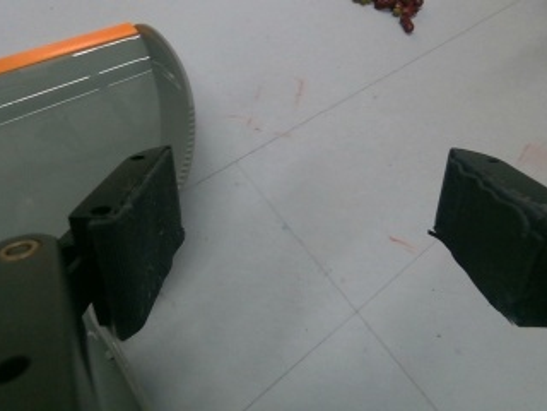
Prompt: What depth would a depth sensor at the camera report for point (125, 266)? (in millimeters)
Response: Approx. 77mm

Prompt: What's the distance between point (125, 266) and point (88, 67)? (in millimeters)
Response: Approx. 169mm

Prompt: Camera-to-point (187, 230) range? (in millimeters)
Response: Approx. 171mm

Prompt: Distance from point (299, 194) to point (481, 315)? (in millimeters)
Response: Approx. 101mm

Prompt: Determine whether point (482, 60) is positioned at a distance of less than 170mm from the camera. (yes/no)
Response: No

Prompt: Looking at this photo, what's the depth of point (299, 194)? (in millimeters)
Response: Approx. 184mm

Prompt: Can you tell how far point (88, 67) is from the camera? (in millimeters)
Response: Approx. 204mm

